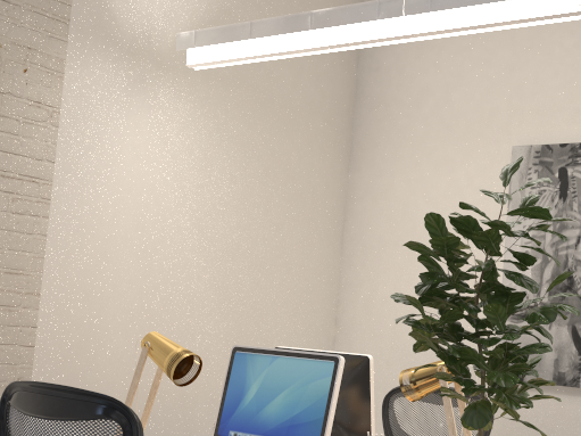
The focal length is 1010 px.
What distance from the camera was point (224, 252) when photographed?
506cm

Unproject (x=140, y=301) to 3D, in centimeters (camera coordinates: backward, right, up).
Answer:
(-465, -68, -38)

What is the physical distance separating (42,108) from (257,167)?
4.28 ft

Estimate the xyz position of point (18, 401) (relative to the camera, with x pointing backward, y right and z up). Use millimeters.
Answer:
(-2766, -731, -496)

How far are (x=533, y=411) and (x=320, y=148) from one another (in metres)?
1.86

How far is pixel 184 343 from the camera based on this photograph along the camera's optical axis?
15.9 ft

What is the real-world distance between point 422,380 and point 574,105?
1.97 meters

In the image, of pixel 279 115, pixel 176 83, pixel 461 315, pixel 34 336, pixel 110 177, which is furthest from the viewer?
pixel 279 115

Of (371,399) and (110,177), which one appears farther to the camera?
(110,177)

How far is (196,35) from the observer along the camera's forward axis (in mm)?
4322

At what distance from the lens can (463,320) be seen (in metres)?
5.18

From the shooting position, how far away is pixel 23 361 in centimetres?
418

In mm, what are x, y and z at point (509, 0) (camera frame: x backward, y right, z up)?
(-3413, 745, 737)

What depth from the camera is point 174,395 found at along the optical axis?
4.80 metres

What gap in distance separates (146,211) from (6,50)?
0.95 m

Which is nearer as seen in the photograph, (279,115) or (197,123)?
(197,123)

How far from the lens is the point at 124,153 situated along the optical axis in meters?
4.59

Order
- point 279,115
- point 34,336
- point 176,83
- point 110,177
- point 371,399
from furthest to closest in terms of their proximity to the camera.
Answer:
1. point 279,115
2. point 176,83
3. point 110,177
4. point 34,336
5. point 371,399

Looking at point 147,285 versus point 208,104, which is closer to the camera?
point 147,285

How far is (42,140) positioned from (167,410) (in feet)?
4.56

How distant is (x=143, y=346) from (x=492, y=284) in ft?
4.86

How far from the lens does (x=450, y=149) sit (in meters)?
5.38

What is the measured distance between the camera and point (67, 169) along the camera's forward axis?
436 centimetres
